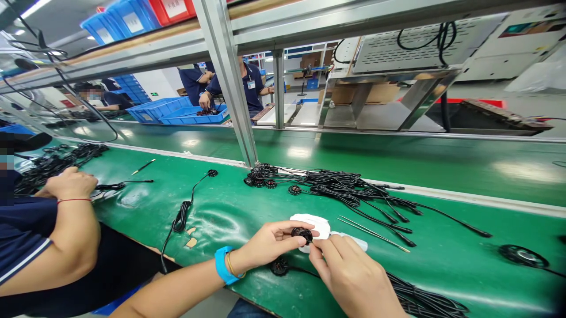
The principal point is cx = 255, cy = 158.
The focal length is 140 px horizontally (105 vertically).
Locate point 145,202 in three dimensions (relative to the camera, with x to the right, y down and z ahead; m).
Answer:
(-0.388, 0.204, 0.488)

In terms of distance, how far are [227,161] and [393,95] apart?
1.372 metres

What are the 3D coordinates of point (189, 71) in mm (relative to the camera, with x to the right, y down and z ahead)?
(-686, -1202, 1441)

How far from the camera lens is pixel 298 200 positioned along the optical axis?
41.5 cm

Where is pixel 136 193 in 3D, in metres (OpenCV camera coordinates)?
(-0.454, 0.176, 0.531)

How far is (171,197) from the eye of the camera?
48.6cm

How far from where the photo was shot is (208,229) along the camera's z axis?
14.65 inches

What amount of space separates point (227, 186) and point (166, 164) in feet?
1.297

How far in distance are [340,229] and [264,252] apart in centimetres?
21.0

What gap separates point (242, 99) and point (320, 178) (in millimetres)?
374

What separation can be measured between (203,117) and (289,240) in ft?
3.721

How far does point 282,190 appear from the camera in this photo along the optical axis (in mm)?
451

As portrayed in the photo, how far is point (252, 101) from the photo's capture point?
1.329 m

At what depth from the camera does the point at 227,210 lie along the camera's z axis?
415 millimetres

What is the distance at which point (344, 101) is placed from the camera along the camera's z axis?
1.081 m

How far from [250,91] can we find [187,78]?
844 millimetres

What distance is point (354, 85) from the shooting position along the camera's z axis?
101.5 centimetres

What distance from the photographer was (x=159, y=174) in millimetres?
612
